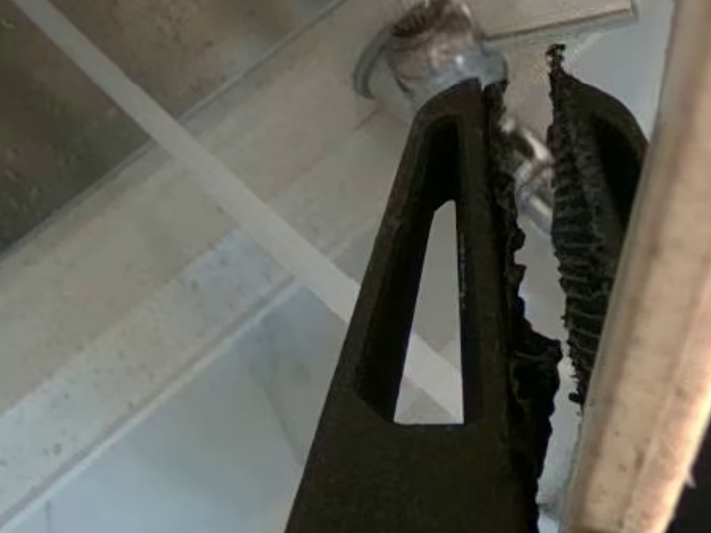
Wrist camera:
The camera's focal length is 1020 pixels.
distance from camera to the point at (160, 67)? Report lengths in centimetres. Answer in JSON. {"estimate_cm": 49.0}
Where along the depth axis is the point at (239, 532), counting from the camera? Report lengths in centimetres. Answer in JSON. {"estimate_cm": 51.1}
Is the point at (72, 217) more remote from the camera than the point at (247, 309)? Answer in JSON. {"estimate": false}
